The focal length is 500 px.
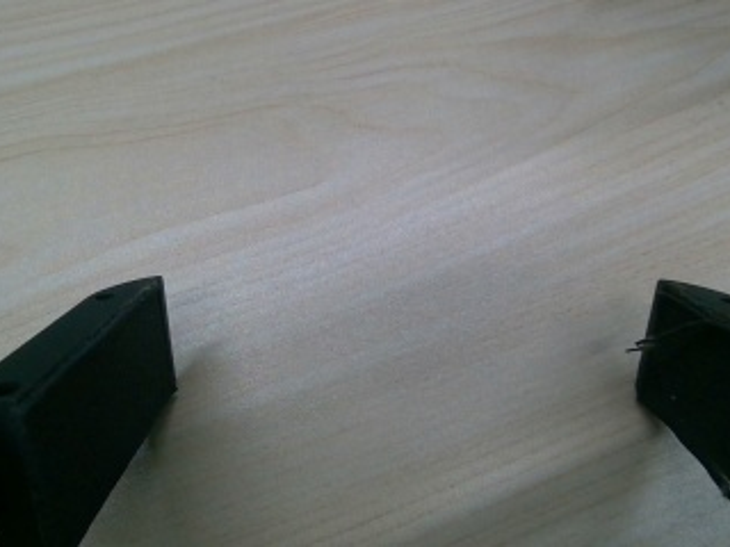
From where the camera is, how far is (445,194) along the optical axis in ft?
0.390

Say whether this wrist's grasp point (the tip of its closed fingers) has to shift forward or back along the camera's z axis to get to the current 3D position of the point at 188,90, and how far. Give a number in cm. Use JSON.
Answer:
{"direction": "forward", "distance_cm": 2.1}

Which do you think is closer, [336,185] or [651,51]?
[336,185]

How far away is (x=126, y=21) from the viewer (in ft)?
0.484

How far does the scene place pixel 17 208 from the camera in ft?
0.385

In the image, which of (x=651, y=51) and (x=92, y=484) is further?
(x=651, y=51)

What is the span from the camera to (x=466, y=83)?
0.136m

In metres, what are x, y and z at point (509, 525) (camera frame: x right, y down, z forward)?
(0.026, 0.045, 0.087)

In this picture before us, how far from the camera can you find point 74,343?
6.5 centimetres

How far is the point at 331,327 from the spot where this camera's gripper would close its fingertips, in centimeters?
1.9

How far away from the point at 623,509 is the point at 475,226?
6.3cm

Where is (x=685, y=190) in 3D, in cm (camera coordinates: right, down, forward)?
(7.7, -2.0, 12.0)

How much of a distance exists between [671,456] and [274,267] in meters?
0.087

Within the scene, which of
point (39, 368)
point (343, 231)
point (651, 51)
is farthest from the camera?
point (651, 51)

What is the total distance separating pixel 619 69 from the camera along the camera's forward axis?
0.453 feet

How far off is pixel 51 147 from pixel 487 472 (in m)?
0.129

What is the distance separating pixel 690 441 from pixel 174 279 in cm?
10.3

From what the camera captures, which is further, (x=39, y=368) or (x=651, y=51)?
(x=651, y=51)

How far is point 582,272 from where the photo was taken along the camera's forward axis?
110 millimetres

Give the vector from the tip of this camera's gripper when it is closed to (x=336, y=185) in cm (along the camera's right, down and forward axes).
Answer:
(-1.6, -2.9, 0.6)

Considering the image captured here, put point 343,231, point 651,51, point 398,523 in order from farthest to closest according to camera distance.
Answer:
point 651,51
point 343,231
point 398,523

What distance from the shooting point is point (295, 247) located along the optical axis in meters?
0.112

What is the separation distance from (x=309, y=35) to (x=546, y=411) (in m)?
0.120

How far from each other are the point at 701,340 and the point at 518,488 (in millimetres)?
41

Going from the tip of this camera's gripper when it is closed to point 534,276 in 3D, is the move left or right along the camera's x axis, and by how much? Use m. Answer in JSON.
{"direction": "right", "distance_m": 0.029}

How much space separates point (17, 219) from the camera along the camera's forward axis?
0.380 ft

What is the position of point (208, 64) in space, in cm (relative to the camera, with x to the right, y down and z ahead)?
(-4.4, -5.9, 13.9)
